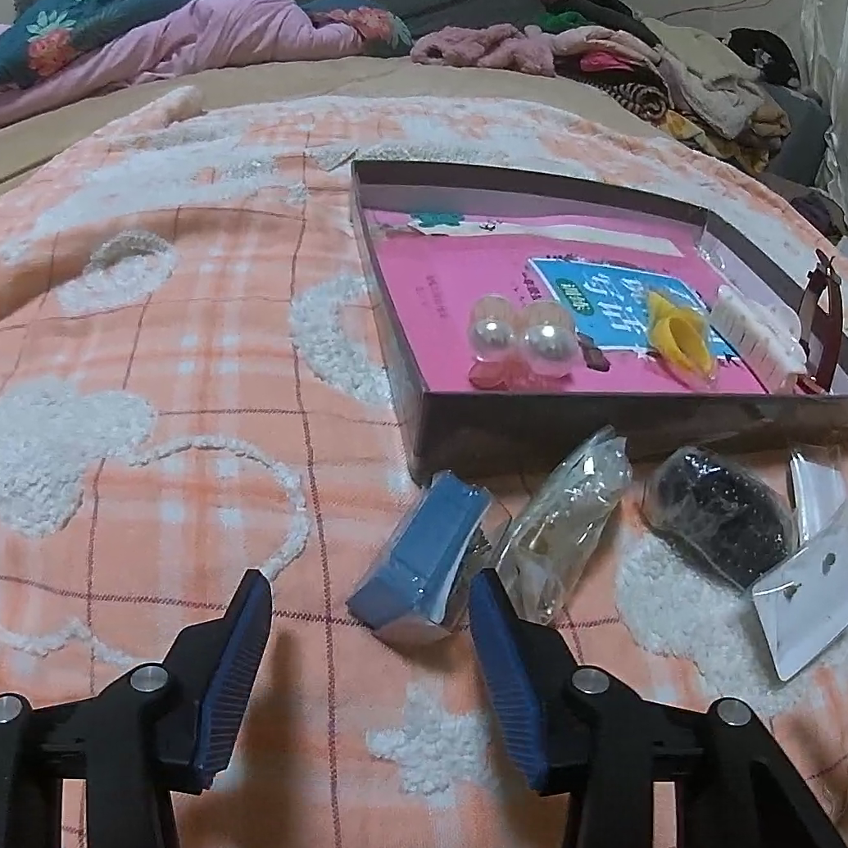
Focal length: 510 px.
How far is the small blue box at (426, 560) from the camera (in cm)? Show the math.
True size: about 2.1 cm
Edges: (393, 536), (459, 583)
Size in the image = sqrt((459 - 393)^2 + (583 - 536)^2) = 81 px
Depth = focal length * true size / size in the image = 510 * 2.1 / 81 = 13.2 cm
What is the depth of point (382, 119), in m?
0.506
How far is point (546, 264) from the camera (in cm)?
26.7
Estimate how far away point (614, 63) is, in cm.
106.8
